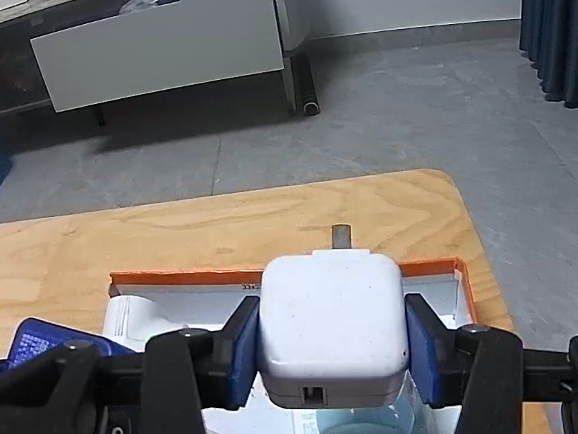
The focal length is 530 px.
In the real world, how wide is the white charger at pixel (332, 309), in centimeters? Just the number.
3.4
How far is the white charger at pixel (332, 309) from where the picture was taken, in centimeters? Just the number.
12.4
